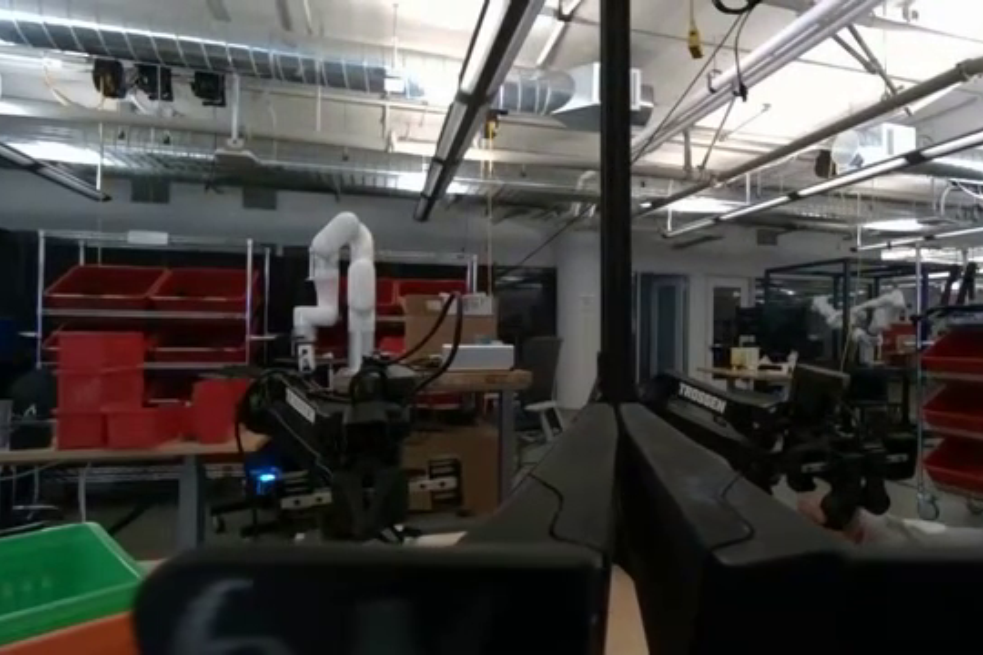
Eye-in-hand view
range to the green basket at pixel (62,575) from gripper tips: 13.8 in
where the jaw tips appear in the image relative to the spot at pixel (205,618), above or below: above
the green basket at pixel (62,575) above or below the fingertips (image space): below
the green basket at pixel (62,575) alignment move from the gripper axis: left by 10.8 in / down by 6.5 in
